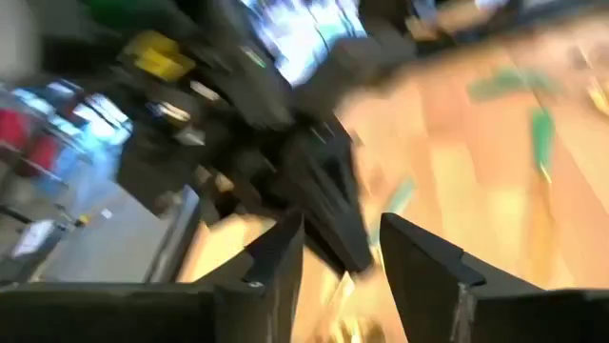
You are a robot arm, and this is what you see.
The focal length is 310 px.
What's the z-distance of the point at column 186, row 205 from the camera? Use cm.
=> That's 55.1 cm.
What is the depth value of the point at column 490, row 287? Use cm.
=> It's about 5.7 cm away.
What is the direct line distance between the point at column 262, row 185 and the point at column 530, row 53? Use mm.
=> Around 493 mm, point to point.
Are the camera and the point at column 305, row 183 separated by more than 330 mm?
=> no
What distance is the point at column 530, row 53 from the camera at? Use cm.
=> 45.8 cm or so.
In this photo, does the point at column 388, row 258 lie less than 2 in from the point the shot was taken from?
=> no
